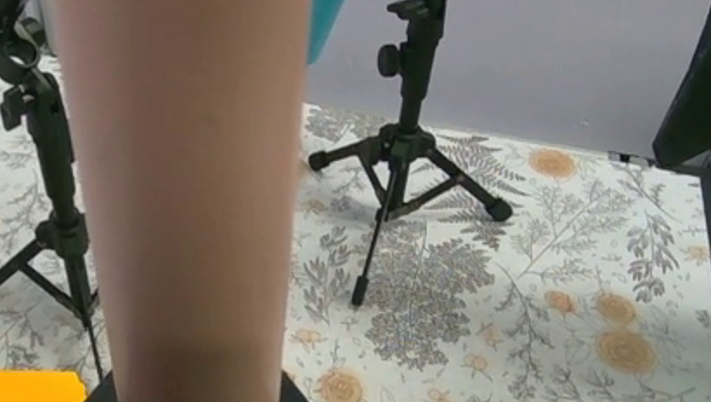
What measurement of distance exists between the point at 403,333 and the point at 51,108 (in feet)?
0.940

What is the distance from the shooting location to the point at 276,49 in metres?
0.061

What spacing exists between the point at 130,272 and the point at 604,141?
79.0 centimetres

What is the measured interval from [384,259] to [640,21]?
0.339m

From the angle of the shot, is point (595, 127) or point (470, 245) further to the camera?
point (595, 127)

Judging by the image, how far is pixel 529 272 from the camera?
0.603m

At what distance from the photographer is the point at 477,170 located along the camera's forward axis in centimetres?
70.1

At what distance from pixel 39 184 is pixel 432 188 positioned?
1.130 ft

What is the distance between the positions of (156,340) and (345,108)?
756 millimetres

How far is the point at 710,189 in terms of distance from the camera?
0.738 meters

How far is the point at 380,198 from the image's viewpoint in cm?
62.3

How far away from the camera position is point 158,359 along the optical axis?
0.076 metres

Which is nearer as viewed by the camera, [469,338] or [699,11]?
[469,338]

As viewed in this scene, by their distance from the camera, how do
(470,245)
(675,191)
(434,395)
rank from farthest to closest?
(675,191) > (470,245) > (434,395)

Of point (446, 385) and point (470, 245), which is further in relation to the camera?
point (470, 245)

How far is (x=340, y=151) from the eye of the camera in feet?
2.091

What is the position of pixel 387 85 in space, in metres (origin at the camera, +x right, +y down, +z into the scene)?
(0.029, -0.118, 0.805)

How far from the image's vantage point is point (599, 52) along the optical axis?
763mm

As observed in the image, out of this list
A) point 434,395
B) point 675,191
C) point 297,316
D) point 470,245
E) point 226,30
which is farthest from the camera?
point 675,191

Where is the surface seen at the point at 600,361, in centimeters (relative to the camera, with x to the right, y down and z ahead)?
(16.5, 11.1, 54.3)

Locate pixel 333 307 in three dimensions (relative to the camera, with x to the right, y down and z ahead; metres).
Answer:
(-0.017, 0.079, 0.551)

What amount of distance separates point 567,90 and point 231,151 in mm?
761

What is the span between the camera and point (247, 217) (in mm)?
68
